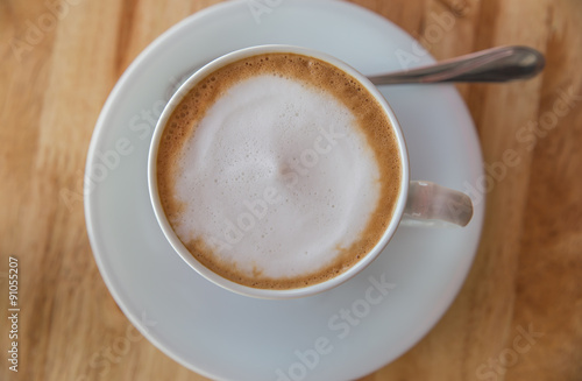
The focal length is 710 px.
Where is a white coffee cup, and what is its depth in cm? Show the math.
Location: (406, 204)
Edge pixels: (150, 153), (472, 213)
Size in the image = √((472 − 150)² + (213 − 153)²) = 328 px
Physical size ≈ 11.3 cm
Distance from the camera = focal length × physical size / size in the image = 710 × 11.3 / 328 = 24.5 cm
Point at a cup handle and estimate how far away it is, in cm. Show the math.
Location: (435, 205)
Edge pixels: (406, 203), (472, 210)
Size in the image = √((472 − 406)² + (210 − 203)²) = 66 px
Physical size ≈ 2.3 cm
Distance from the camera = focal length × physical size / size in the image = 710 × 2.3 / 66 = 24.7 cm
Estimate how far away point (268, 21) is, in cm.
27.0
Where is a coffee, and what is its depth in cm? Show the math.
Location: (278, 171)
Edge pixels: (157, 167), (399, 174)
Size in the image = √((399 − 157)² + (174 − 167)²) = 242 px
Physical size ≈ 8.6 cm
Distance from the camera = focal length × physical size / size in the image = 710 × 8.6 / 242 = 25.2 cm
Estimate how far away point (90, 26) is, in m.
0.301
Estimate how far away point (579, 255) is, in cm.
30.2
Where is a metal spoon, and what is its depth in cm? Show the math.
Location: (453, 68)
Edge pixels: (167, 92), (544, 61)
Size in the image = √((544 − 167)² + (92 − 61)²) = 378 px
Physical size ≈ 15.0 cm
Distance from the camera = focal length × physical size / size in the image = 710 × 15.0 / 378 = 28.2 cm
